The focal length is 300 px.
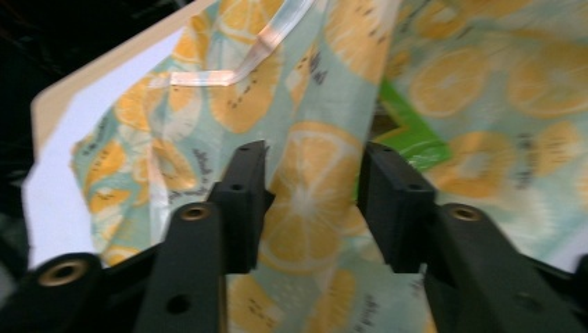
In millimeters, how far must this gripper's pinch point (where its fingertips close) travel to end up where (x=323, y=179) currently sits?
14

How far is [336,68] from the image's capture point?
0.102 m

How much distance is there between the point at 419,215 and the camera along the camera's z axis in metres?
0.078

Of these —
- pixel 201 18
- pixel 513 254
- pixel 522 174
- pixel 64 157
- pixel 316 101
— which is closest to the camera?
pixel 513 254

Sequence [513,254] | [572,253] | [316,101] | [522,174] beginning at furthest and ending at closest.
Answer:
1. [522,174]
2. [572,253]
3. [316,101]
4. [513,254]

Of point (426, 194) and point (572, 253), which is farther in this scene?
point (572, 253)

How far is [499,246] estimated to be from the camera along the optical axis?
0.205ft

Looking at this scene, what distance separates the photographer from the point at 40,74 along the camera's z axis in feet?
3.930

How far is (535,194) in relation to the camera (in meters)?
0.158

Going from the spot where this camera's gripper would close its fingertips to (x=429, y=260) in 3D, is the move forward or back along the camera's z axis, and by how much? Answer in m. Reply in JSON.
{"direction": "back", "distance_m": 0.038}

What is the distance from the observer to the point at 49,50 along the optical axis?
4.985 feet

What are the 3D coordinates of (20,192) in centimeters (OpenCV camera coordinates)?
(-108.8, 10.1, 118.5)

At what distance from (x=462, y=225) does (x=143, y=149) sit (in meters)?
0.233

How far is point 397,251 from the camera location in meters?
0.082

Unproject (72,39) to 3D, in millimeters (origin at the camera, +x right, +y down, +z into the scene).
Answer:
(-1167, -670, 1573)

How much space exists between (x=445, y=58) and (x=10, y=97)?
60.23 inches

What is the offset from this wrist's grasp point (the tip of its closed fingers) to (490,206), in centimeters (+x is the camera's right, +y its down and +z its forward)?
(9.8, 1.4, 5.0)

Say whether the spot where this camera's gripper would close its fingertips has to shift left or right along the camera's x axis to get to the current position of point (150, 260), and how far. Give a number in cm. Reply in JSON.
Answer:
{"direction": "left", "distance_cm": 4.3}

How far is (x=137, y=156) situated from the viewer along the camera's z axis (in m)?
0.238

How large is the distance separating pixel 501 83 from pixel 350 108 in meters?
0.132

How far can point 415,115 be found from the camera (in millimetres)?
197

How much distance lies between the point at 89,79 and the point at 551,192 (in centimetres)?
49.4

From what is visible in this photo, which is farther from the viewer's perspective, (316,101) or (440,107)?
(440,107)

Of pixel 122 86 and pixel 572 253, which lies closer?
pixel 572 253

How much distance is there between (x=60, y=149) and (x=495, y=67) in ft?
1.272

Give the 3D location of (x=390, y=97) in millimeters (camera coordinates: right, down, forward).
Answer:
(67, -48, 210)

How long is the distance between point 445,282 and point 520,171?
0.137 meters
